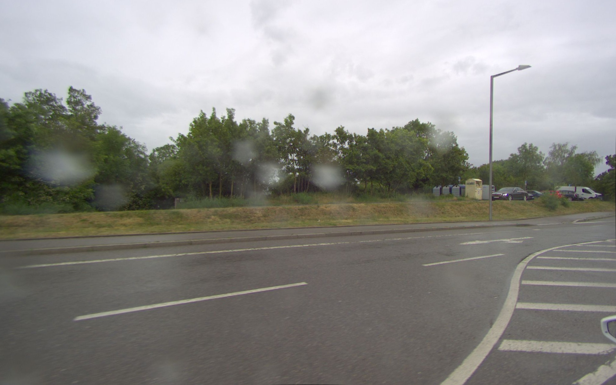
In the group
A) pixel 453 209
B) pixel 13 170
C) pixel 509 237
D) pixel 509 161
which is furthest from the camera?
pixel 509 161

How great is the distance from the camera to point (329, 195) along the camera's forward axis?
24.3 m

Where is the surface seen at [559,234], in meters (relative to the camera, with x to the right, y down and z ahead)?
(9.29, 1.40, 11.76)

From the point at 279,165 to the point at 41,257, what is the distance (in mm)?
15118

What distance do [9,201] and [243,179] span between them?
12.5 metres

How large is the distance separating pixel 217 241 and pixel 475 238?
827cm

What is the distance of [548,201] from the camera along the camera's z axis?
993 inches

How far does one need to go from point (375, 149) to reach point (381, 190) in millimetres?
4918

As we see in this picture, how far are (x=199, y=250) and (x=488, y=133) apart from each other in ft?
57.4

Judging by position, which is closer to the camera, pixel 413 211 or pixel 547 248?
pixel 547 248

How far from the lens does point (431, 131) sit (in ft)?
139

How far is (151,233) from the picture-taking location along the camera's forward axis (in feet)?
30.6

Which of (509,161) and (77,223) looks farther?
(509,161)

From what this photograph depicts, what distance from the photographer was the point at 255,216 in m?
12.9

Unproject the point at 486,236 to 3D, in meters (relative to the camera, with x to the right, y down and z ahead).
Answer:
(6.00, 1.38, 10.76)

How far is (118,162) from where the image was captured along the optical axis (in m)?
27.3

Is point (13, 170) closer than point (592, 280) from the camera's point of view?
No

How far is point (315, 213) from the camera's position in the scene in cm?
1445

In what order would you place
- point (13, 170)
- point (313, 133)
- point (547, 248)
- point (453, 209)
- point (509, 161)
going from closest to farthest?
point (547, 248) → point (13, 170) → point (453, 209) → point (313, 133) → point (509, 161)

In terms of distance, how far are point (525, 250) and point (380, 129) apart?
74.0 ft

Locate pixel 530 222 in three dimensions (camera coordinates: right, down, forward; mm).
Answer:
(11958, 1434, 17191)

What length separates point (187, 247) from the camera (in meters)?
8.10

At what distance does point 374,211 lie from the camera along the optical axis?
16.2 metres
